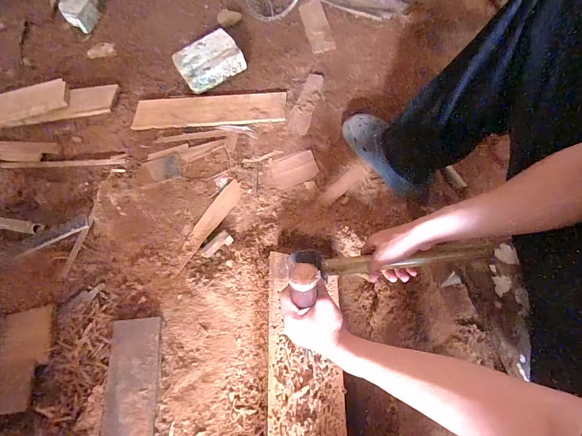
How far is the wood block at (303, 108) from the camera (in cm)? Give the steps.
Edge pixels: (316, 73), (294, 133)
True span ≈ 17.3 cm
Span in pixels = √((316 - 294)² + (133 - 73)²) = 64 px
Focal length ≈ 330 px
Distance = focal length × true span / span in pixels = 330 × 17.3 / 64 = 89.2 cm
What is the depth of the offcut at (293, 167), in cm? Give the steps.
Edge pixels: (269, 181), (316, 163)
True span ≈ 12.3 cm
Span in pixels = √((316 - 269)² + (181 - 163)²) = 50 px
Distance = focal length × true span / span in pixels = 330 × 12.3 / 50 = 81.2 cm
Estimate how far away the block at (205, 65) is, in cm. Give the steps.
Edge pixels: (182, 77), (238, 46)
True span ≈ 17.8 cm
Span in pixels = √((238 - 182)² + (77 - 46)²) = 64 px
Distance = focal length × true span / span in pixels = 330 × 17.8 / 64 = 91.8 cm
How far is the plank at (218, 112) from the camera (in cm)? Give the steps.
Edge pixels: (134, 115), (286, 106)
True span ≈ 40.5 cm
Span in pixels = √((286 - 134)² + (115 - 106)²) = 152 px
Distance = focal length × true span / span in pixels = 330 × 40.5 / 152 = 87.9 cm
